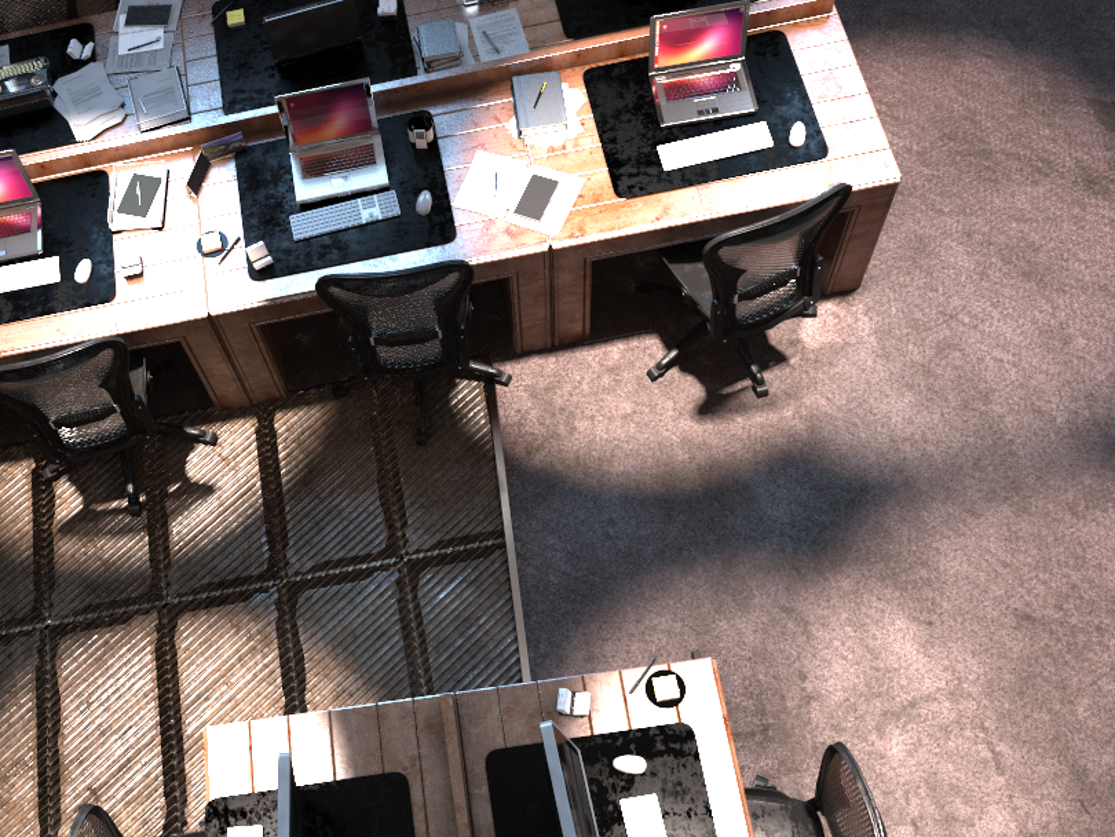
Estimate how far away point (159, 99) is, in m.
5.25
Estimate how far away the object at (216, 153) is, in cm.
508.9
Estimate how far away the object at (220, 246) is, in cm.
495.1
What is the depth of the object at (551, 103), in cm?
499.4
